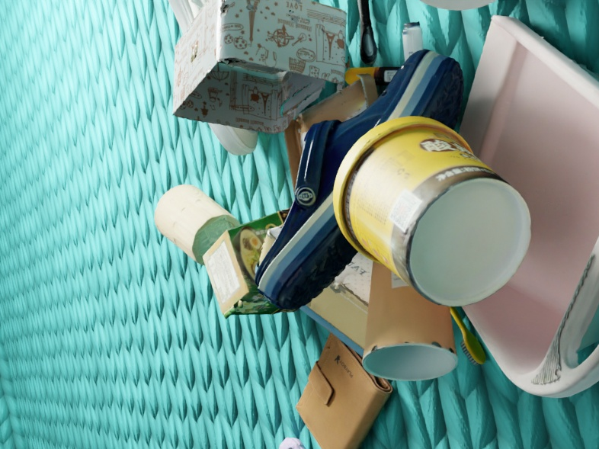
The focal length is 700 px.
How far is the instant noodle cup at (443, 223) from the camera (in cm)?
50.6
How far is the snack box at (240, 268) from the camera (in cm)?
83.0
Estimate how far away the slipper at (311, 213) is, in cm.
60.3
